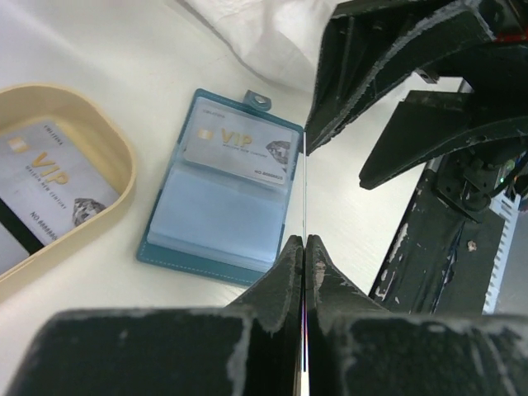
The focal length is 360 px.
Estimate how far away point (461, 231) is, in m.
0.377
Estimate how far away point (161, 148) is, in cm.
28.9
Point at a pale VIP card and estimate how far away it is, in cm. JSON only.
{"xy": [30, 164], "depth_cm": 23.9}
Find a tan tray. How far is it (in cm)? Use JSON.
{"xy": [23, 105], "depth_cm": 23.7}
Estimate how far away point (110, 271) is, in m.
0.246
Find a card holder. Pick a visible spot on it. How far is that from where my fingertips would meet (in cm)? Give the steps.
Where the fingertips would meet: at (305, 243), depth ≈ 14.9 cm
Card holder: at (213, 233), depth ≈ 27.1 cm
Forward = object depth - fingertip depth = 27.1 - 14.9 = 12.2 cm
Right of the fingertips ≈ -7.2 cm
Down from the fingertips ≈ 0.7 cm
Total distance = √(forward² + right² + down²) = √(12.2² + (-7.2)² + 0.7²) = 14.2 cm
